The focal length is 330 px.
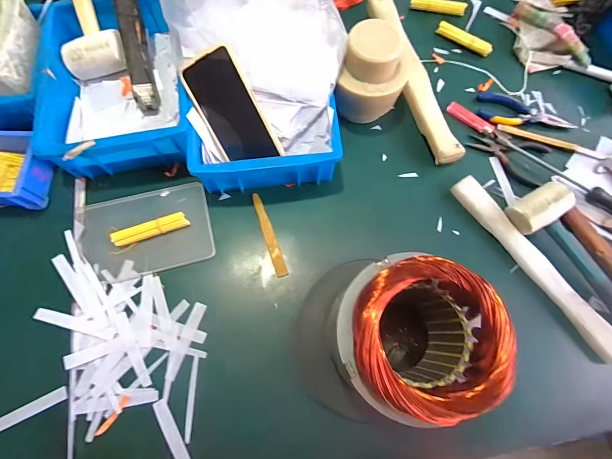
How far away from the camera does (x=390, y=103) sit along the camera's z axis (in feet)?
1.709

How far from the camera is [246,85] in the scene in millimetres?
427

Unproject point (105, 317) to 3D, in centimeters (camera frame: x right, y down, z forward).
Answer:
(-26.2, 11.5, 43.3)

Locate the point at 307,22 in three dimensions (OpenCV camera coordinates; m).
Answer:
(0.002, -0.275, 0.440)

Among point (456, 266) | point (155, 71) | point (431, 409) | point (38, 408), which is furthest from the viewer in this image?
point (155, 71)

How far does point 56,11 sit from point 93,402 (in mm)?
569

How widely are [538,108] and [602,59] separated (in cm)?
20.2

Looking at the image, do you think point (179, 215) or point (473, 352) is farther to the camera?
point (179, 215)

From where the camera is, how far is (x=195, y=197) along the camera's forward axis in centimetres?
49.3

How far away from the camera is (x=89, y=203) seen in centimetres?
48.9

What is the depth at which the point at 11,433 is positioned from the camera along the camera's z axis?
389 mm

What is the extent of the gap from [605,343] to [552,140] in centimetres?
30.8

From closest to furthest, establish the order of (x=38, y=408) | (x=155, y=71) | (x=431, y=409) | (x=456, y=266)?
(x=431, y=409)
(x=456, y=266)
(x=38, y=408)
(x=155, y=71)

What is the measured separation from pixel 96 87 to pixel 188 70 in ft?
0.637

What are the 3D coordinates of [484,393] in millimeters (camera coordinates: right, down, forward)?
(143, 132, 267)

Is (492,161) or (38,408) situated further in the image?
(492,161)

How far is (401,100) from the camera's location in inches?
21.70

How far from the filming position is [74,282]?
0.441 metres

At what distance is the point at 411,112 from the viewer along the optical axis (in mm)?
544

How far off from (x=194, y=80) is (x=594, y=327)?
0.612 m

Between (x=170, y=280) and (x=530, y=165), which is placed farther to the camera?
(x=530, y=165)

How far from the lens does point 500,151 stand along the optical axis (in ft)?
1.703

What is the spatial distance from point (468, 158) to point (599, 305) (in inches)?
10.71
